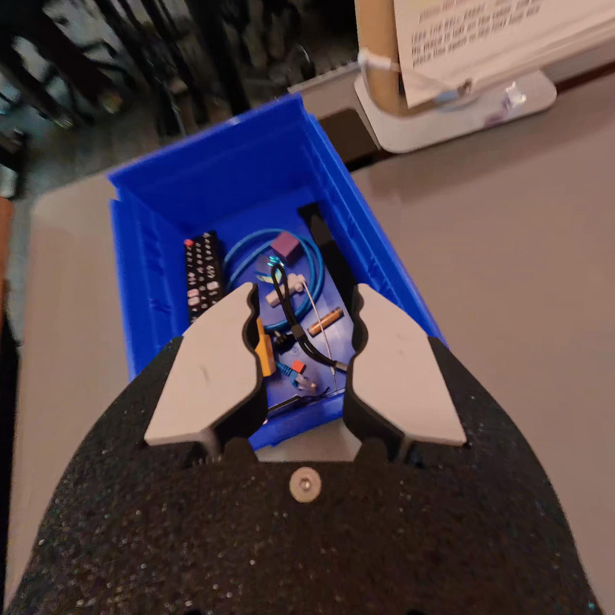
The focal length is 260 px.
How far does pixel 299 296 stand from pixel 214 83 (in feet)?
6.364

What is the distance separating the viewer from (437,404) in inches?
2.69

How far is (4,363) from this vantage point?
328 mm

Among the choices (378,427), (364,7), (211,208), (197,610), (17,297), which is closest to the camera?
(197,610)

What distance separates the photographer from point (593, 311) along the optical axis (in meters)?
0.248

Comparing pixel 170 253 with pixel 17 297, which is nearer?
pixel 170 253

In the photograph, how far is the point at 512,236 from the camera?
28.3 centimetres

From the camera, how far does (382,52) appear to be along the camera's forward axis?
20.4 cm

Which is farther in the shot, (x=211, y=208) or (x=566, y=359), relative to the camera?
(x=211, y=208)

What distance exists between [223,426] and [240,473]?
16 mm

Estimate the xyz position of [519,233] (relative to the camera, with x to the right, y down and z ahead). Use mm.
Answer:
(233, -81, 283)

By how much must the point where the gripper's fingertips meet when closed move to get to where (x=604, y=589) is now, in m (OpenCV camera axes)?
(0.220, 0.219, 0.048)

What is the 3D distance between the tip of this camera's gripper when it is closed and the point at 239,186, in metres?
0.237

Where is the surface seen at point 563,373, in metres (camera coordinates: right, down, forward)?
(0.235, 0.060, 0.236)

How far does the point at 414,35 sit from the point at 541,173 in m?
0.222

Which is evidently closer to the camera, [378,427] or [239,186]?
[378,427]

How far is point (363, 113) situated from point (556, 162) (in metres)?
0.248

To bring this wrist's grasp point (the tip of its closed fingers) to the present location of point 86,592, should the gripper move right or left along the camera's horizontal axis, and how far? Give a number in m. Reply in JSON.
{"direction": "left", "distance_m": 0.032}

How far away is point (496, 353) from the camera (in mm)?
250

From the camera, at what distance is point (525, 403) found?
9.20 inches

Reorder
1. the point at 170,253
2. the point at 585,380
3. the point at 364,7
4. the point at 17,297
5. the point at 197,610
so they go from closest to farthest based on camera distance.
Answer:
the point at 197,610 < the point at 364,7 < the point at 585,380 < the point at 170,253 < the point at 17,297

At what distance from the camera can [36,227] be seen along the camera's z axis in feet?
1.311

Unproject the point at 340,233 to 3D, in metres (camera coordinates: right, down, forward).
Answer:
(0.035, -0.078, 0.274)

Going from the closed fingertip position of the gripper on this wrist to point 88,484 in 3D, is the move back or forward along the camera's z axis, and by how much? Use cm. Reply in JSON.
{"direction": "back", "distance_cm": 9.1}

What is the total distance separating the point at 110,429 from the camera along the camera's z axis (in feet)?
0.204

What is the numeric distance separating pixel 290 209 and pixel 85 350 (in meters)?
0.312

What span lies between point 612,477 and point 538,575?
28.7 cm
